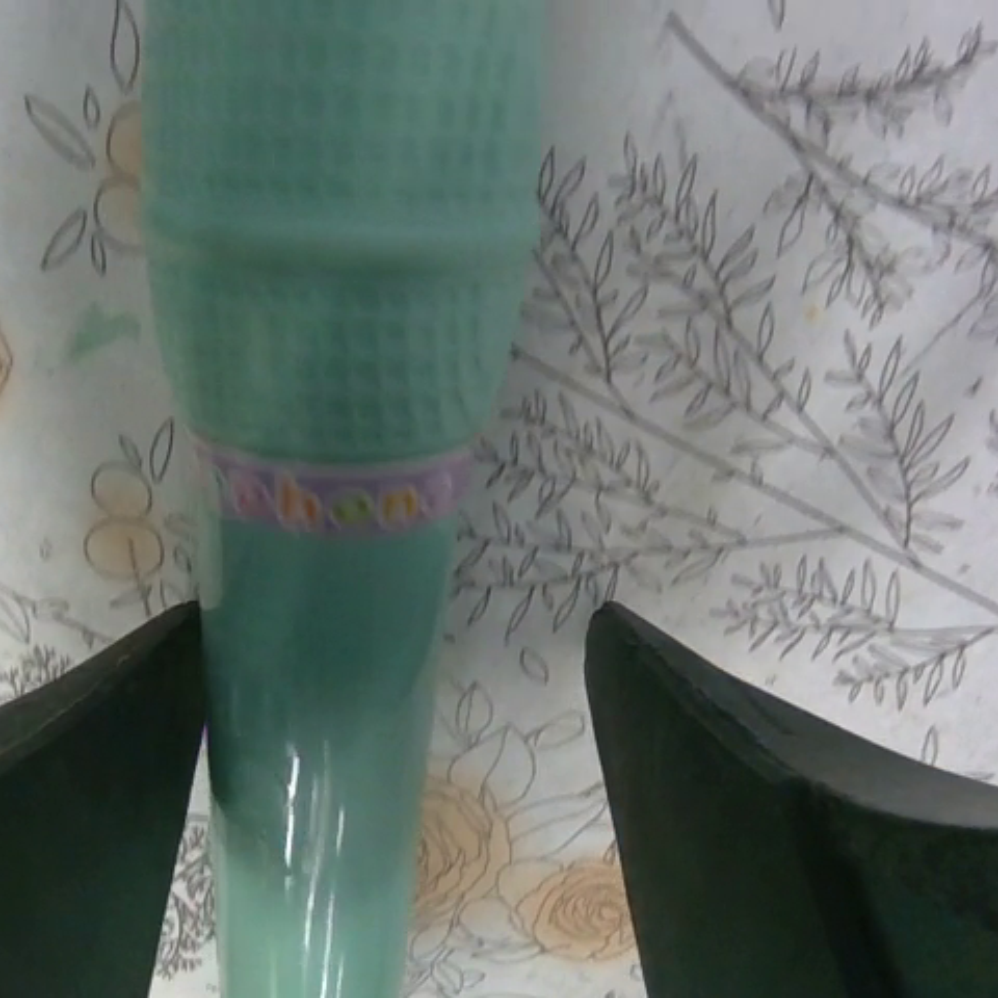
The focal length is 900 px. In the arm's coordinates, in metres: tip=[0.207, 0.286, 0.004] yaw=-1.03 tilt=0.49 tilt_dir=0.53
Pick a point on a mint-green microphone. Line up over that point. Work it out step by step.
Mint-green microphone: at (344, 119)
Where the gripper would land: (394, 619)
Gap right in the image: about -0.005 m
Gap up in the image: about 0.075 m
Image right, in the arm's axes = (cos(yaw), sin(yaw)) = (cos(-1.03), sin(-1.03)) = (0.515, -0.857)
Image up, in the arm's axes = (-sin(yaw), cos(yaw)) = (0.857, 0.515)
Move = gap right * image right + gap up * image up = -0.005 * (0.515, -0.857) + 0.075 * (0.857, 0.515) = (0.062, 0.043) m
Target = tip + move = (0.207, 0.286) + (0.062, 0.043) = (0.269, 0.329) m
Length of the move = sqrt(0.062^2 + 0.043^2) = 0.075 m
Already lined up (within 0.02 m)? 0.075 >= 0.02, so no
